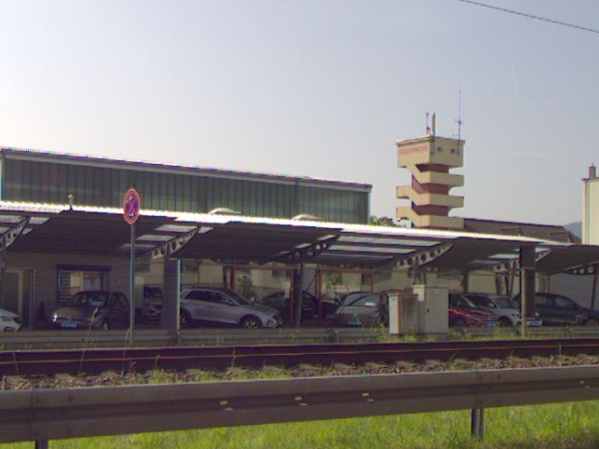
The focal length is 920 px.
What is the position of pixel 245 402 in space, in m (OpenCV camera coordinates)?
(-0.39, 1.21, 6.42)

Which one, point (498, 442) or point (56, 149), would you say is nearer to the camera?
point (498, 442)

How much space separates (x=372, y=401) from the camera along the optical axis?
23.5ft

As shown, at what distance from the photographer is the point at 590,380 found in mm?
8972

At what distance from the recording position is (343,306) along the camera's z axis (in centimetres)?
3520

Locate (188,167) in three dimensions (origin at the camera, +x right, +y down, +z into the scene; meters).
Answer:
(-6.17, -3.04, 50.50)

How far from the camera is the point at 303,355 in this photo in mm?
13248

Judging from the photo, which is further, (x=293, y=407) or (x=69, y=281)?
(x=69, y=281)

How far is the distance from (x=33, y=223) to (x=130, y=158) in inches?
785

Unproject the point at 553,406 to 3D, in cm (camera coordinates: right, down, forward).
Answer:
(249, 177, 966)

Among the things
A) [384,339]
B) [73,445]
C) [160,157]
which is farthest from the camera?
[160,157]

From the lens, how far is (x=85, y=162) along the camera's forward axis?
46392 millimetres

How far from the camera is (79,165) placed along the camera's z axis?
4629 cm

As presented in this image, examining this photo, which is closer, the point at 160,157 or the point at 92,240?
the point at 92,240

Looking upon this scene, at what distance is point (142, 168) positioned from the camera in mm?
48496

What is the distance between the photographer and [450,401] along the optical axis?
25.4ft

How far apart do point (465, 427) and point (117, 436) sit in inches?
116

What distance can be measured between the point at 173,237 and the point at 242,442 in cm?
2434

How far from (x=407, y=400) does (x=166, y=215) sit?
22477 mm

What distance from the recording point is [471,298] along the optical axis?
41.2m

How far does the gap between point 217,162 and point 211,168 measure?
1.42ft

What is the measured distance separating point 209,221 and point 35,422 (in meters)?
25.9

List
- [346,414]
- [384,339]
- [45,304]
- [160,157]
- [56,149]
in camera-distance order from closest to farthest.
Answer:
[346,414] < [384,339] < [45,304] < [56,149] < [160,157]
